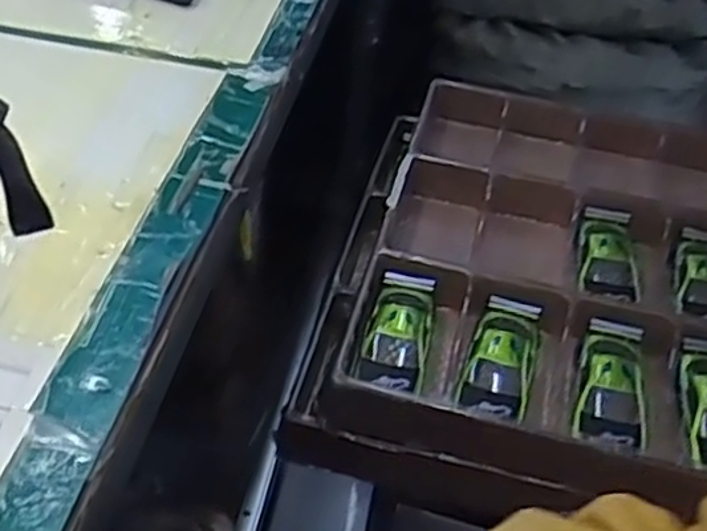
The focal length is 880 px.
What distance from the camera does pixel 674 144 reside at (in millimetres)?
901

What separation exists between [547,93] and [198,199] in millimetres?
834

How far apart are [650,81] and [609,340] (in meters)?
0.657

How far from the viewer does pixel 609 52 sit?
120.7 centimetres

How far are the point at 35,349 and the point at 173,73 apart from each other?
289 millimetres

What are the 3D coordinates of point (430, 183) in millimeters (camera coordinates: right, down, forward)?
(73, -78, 844)

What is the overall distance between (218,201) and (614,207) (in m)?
0.448

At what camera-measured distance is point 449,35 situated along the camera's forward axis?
4.228ft

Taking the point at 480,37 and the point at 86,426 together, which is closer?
the point at 86,426

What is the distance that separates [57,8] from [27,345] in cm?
40.6

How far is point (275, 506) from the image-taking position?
1277 millimetres

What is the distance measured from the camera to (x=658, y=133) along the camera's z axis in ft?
2.980

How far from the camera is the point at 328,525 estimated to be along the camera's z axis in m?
1.258

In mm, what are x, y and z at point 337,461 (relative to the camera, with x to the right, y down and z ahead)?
(-12, 148, 664)

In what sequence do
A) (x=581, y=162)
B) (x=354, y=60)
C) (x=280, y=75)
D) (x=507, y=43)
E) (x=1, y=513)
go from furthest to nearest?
(x=354, y=60)
(x=507, y=43)
(x=581, y=162)
(x=280, y=75)
(x=1, y=513)

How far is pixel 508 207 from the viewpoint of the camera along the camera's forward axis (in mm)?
842

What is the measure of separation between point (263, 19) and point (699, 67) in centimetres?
77.4

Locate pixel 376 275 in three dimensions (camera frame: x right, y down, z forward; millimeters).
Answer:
(19, 8, 726)

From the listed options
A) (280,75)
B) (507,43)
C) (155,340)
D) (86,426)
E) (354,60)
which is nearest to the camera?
(86,426)

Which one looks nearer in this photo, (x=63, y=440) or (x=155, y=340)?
(x=63, y=440)

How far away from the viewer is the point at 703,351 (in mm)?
695

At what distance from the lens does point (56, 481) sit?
0.352 meters

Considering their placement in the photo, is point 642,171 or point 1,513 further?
point 642,171
